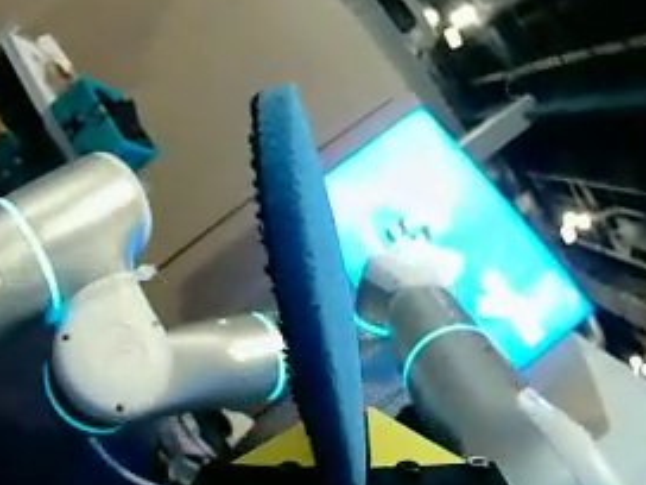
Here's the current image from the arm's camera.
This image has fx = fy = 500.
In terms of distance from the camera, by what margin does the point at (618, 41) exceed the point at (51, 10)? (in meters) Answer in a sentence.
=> It's 2.95 metres deeper.
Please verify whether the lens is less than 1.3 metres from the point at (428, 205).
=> No.
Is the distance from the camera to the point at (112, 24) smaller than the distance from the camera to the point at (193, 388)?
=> No.
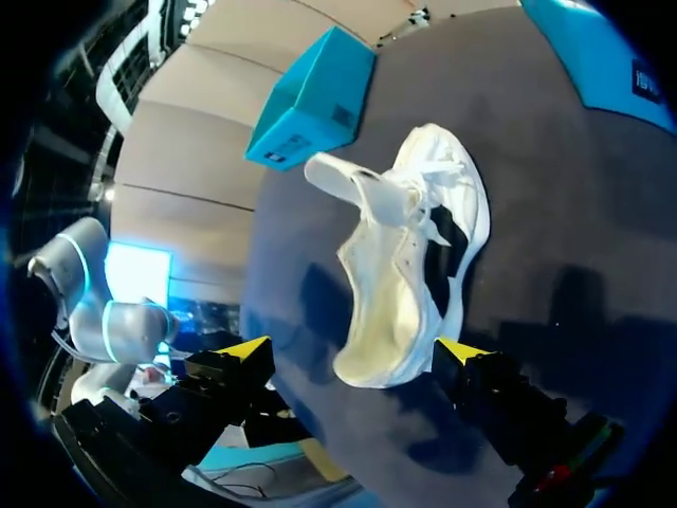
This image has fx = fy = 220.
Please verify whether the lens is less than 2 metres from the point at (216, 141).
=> Yes.
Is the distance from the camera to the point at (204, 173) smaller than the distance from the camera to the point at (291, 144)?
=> No.
